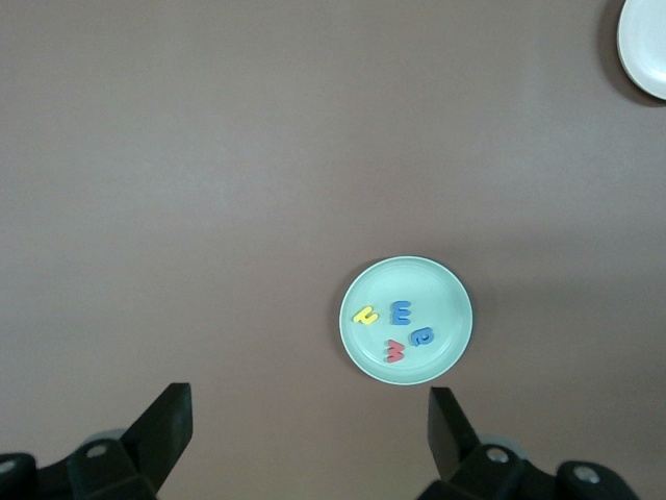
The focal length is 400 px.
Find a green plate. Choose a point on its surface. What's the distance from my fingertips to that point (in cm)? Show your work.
Where the fingertips would meet: pixel (310, 407), depth: about 16.4 cm
Green plate: pixel (437, 286), depth: about 61.9 cm
Forward = object depth - fingertip depth = 61.9 - 16.4 = 45.5 cm
Right of the fingertips: about 16.6 cm
Down from the fingertips: about -1.2 cm
Total distance = sqrt(forward^2 + right^2 + down^2) = sqrt(45.5^2 + 16.6^2 + (-1.2)^2) = 48.4 cm
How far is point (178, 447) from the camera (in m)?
0.14
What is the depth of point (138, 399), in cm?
65.0
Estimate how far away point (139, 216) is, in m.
0.61
